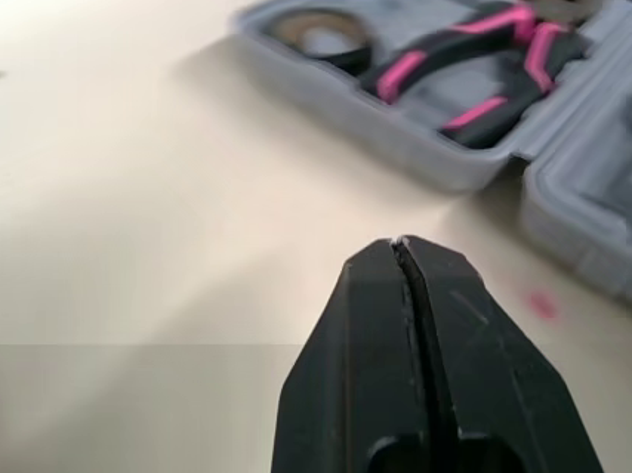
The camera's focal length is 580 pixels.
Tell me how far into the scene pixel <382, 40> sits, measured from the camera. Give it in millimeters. 243 mm
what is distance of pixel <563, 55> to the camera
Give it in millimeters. 228 mm
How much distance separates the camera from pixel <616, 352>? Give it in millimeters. 160 mm
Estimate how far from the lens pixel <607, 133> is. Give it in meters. 0.204 m
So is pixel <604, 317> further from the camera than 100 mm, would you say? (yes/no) yes
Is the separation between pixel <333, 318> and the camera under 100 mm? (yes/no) yes
